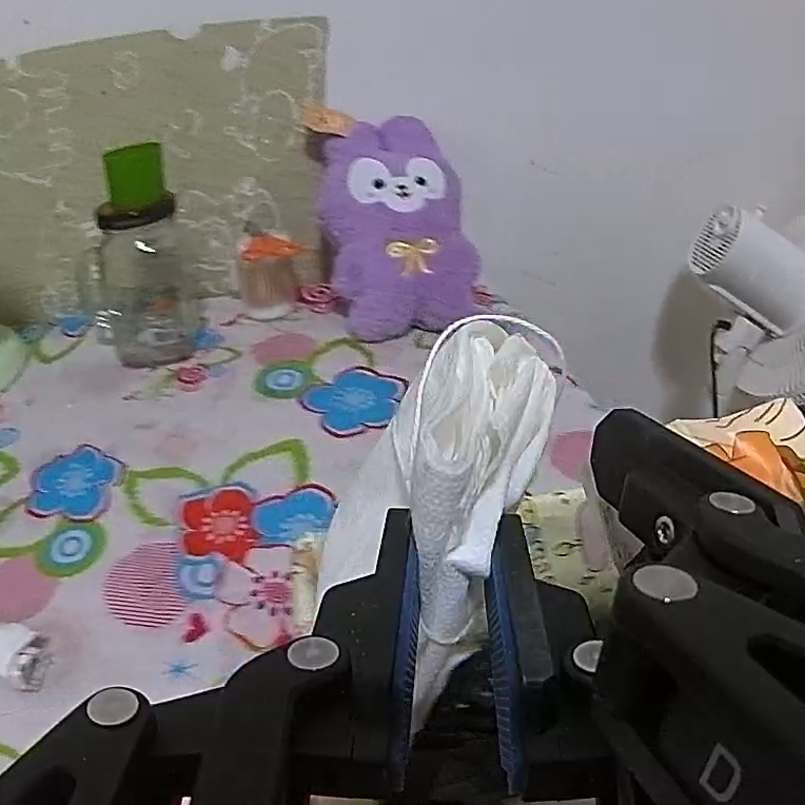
Operator: If the photo is cropped starting at the upper edge, would the pack be removed before the purple plush rabbit?
Robot: No.
Operator: From the camera's spot, on which side of the green lid should I tell someone to look for the pack, right or left?
Robot: Right.
Operator: In standard image coordinates, where y grows downward, which of the pack or the purple plush rabbit has the smaller y value?
Robot: The purple plush rabbit.
Operator: If the purple plush rabbit were shoved straight toward the pack, which way would it slide in the camera's view, right or left?
Robot: Right.
Operator: To crop this photo so the green lid is cut out but the purple plush rabbit stays in, which side should be trimmed: right or left?
Robot: Left.
Operator: Dragging both straight at the camera, does the green lid reach it before the pack?
Robot: No.
